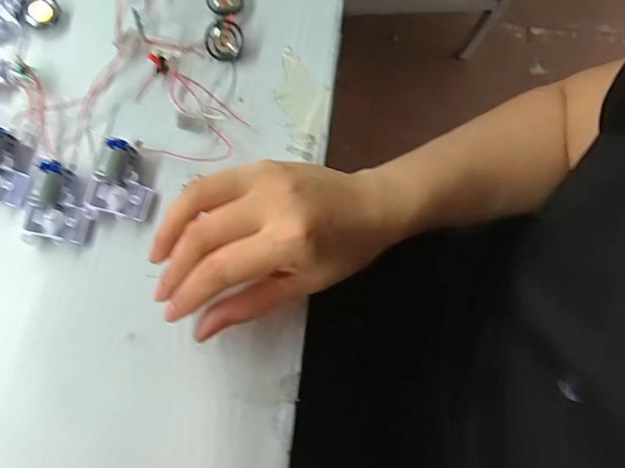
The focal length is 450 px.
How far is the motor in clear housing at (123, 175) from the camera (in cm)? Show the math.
Opposite edges: (126, 140), (105, 214)
True size ≈ 4.8 cm
Size in pixels = sqrt((126 - 105)^2 + (214 - 140)^2) = 77 px
Depth = focal length * true size / size in pixels = 450 * 4.8 / 77 = 28.1 cm
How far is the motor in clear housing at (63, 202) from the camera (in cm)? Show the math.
Opposite edges: (54, 159), (55, 243)
True size ≈ 5.2 cm
Size in pixels = sqrt((55 - 54)^2 + (243 - 159)^2) = 84 px
Depth = focal length * true size / size in pixels = 450 * 5.2 / 84 = 27.9 cm
